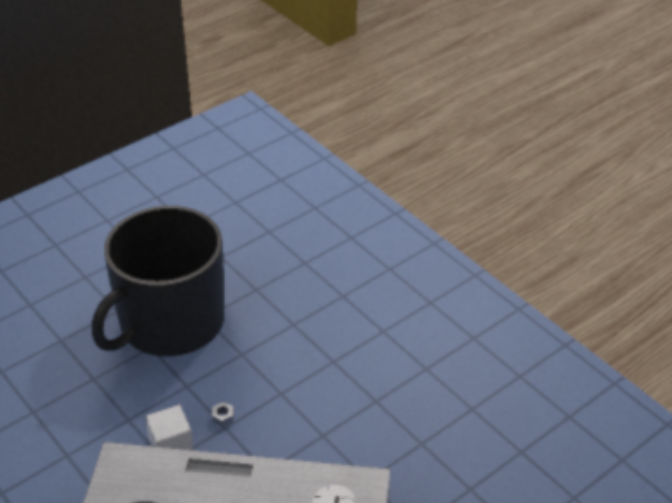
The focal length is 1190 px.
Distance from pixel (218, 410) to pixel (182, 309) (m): 0.087 m
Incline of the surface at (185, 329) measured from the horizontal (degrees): 87 degrees
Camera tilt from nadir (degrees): 47 degrees
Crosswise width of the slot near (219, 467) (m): 0.012 m
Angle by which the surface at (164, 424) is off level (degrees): 0 degrees
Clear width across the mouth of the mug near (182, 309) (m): 0.090 m
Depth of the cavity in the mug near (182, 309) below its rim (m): 0.082 m
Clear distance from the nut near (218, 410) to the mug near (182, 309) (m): 0.069 m
